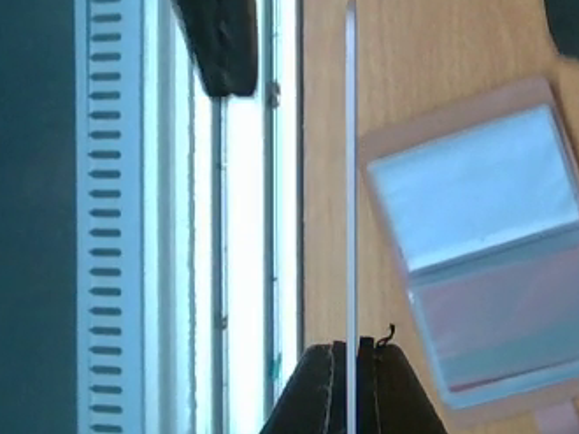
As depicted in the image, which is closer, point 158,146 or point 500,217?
point 500,217

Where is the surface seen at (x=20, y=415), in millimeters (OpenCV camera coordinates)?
(-154, 113, 427)

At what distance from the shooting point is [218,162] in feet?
1.26

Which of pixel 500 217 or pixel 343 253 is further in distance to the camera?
pixel 343 253

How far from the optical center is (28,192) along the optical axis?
41.2cm

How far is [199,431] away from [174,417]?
0.052ft

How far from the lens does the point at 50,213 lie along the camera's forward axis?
0.41 m

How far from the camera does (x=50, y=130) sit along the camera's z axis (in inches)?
15.96

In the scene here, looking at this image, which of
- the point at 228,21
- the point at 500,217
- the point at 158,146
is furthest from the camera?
the point at 158,146

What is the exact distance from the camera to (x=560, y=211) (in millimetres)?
330

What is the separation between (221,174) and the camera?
1.260 feet

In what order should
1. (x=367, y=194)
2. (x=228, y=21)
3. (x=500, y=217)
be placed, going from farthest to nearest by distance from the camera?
(x=367, y=194) → (x=500, y=217) → (x=228, y=21)

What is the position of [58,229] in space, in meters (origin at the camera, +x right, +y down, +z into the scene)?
(-0.131, 0.006, 0.410)

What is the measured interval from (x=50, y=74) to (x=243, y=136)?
0.396 ft

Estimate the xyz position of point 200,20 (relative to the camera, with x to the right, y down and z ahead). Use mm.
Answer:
(-9, -20, 70)

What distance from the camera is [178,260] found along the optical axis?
395 mm

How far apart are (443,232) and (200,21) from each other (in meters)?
0.29

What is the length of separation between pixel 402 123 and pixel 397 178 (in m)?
0.03

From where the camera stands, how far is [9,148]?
1.354 ft

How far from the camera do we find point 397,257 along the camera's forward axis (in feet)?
1.17

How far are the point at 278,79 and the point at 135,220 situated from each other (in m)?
0.11

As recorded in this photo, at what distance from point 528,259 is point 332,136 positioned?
119 millimetres
